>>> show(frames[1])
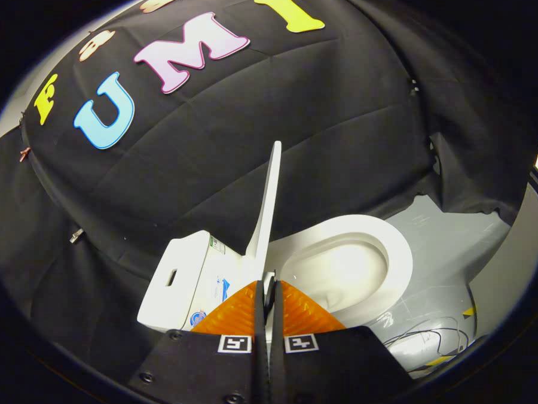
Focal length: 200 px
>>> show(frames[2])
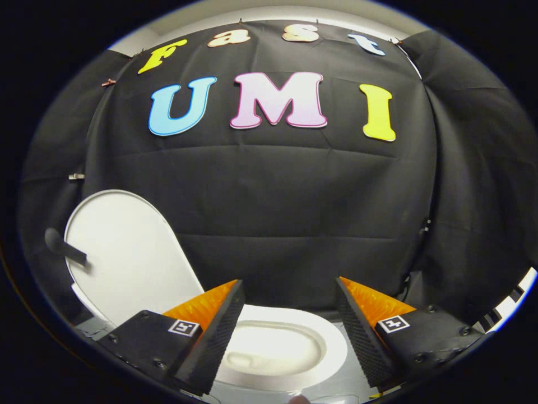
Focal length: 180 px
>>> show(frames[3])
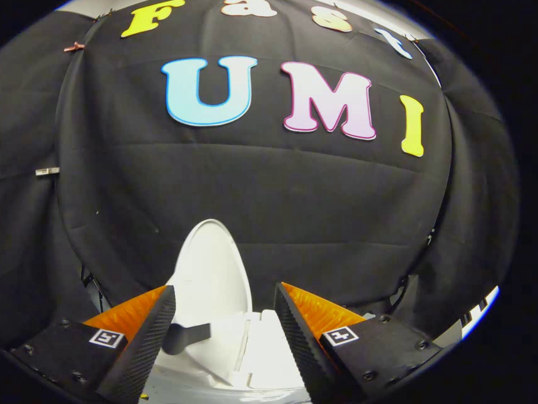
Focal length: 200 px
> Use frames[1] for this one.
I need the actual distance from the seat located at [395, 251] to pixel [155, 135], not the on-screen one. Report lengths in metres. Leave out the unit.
0.859
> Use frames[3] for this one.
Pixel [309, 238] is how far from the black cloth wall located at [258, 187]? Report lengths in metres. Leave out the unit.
0.306
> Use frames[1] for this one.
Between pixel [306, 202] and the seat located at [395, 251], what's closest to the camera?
seat located at [395, 251]
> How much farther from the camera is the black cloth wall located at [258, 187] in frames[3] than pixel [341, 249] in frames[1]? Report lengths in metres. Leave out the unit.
0.147
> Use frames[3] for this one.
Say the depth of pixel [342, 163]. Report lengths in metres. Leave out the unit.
0.706
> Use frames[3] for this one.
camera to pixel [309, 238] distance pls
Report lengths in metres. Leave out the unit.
0.777
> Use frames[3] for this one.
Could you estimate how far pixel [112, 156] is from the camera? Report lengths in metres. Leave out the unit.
0.581
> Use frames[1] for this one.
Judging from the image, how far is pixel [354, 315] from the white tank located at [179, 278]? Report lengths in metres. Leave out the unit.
0.428
